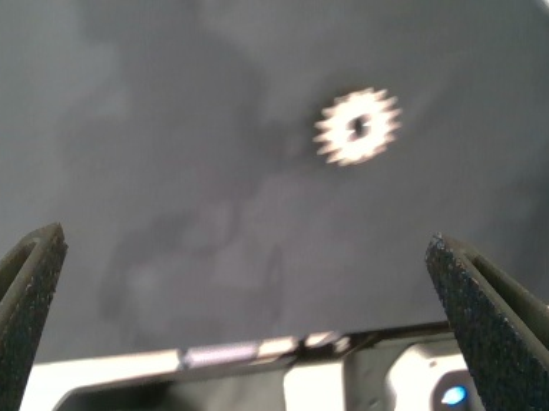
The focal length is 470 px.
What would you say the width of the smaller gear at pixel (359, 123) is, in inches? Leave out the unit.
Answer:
1.6
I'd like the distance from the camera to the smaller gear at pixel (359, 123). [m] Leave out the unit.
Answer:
0.272
